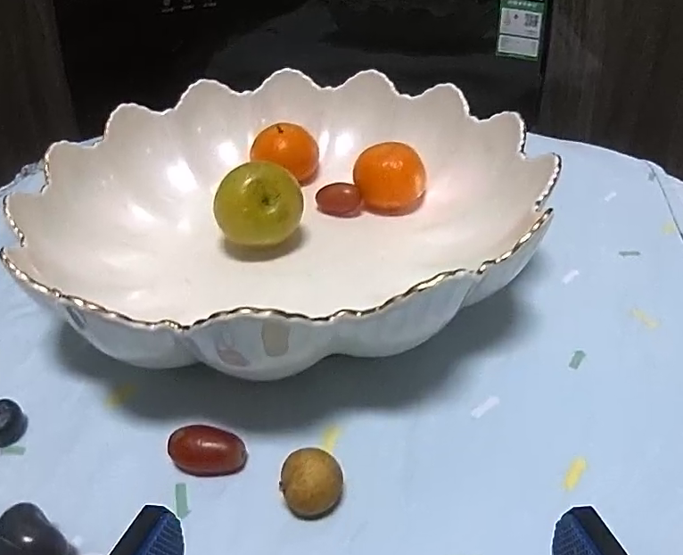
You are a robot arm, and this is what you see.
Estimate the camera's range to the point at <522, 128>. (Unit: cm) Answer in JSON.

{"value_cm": 29.2}

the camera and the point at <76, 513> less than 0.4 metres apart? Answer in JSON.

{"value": true}

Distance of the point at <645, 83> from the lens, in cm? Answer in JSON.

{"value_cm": 49.8}

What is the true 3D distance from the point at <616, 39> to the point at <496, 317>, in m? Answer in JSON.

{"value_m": 0.410}

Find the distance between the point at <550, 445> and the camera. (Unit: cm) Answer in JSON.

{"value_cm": 19.3}

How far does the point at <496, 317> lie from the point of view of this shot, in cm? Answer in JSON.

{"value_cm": 25.9}

